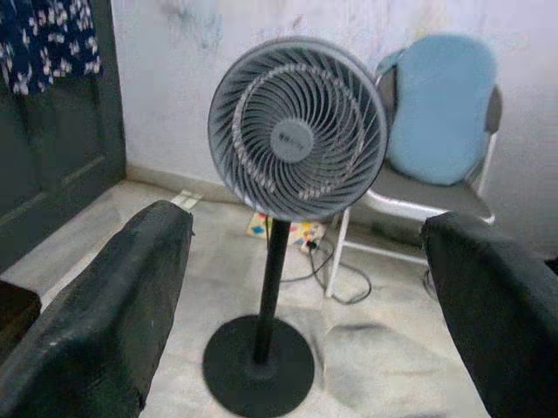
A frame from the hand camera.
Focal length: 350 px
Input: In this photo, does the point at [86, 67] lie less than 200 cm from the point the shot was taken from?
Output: Yep.
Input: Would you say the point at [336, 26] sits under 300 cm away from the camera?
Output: Yep.
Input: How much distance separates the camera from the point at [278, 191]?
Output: Approximately 53.3 cm.
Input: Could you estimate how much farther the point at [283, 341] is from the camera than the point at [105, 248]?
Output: Approximately 86.8 cm.
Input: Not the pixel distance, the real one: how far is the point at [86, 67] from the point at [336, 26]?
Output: Approximately 77.8 cm.
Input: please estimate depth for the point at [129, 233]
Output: Approximately 7.5 cm.
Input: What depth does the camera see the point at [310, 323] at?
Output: Approximately 102.2 cm.
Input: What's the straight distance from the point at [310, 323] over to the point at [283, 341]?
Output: Approximately 11.7 cm.
